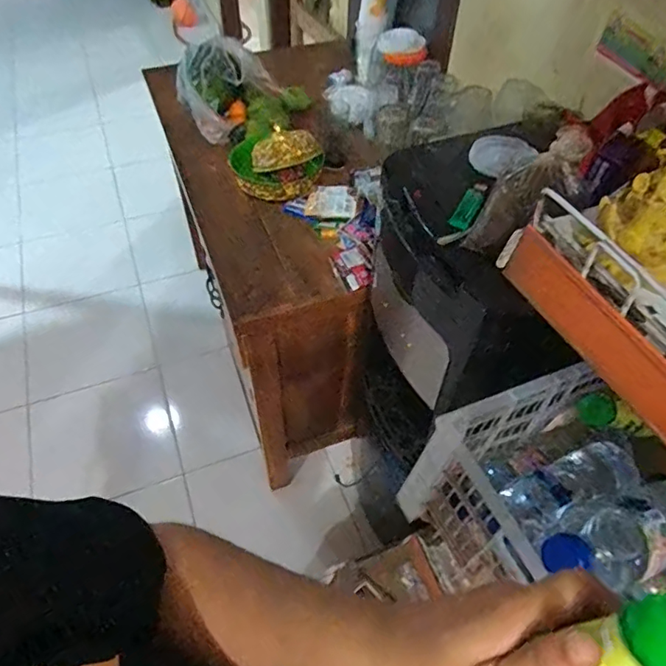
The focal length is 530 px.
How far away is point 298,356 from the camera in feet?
3.458

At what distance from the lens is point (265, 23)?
218.0 centimetres

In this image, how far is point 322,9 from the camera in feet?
6.480

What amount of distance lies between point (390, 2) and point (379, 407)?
3.111 feet

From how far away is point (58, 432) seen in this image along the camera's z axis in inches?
63.25

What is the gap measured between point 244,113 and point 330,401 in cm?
68.8

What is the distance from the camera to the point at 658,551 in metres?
0.397

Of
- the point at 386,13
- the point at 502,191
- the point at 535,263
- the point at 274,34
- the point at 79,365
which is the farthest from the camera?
the point at 274,34

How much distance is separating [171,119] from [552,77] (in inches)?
32.16

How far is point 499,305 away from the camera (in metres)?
0.616

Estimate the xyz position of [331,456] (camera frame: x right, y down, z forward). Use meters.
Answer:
(-0.005, 0.340, 1.459)

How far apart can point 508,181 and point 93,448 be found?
58.04 inches

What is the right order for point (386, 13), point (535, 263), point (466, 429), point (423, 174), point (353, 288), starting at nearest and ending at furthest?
point (535, 263) < point (466, 429) < point (423, 174) < point (353, 288) < point (386, 13)

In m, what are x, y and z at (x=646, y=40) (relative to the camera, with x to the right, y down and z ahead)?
(0.418, -0.390, 0.706)

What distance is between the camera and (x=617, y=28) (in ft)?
2.402

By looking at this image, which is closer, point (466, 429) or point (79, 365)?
point (466, 429)

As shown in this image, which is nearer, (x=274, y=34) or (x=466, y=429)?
(x=466, y=429)

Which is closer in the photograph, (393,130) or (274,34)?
(393,130)

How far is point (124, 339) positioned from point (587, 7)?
5.162 ft

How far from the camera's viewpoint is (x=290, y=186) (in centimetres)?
107.2

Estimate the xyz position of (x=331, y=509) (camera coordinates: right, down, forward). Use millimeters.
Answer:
(-3, 480, 1439)

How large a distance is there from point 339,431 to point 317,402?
15.2 cm

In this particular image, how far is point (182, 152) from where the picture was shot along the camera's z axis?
123.1 cm
